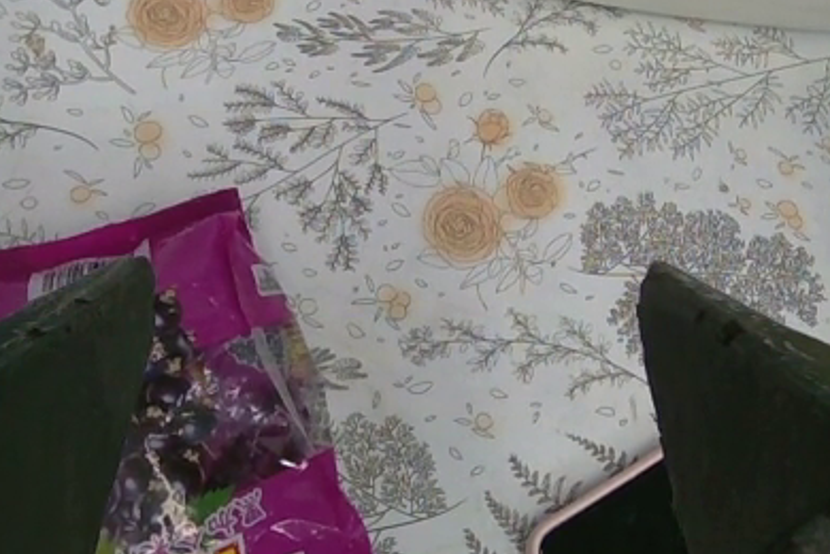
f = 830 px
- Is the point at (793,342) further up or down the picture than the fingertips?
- down
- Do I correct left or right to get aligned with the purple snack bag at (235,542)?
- left
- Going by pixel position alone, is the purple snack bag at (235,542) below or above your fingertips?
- below
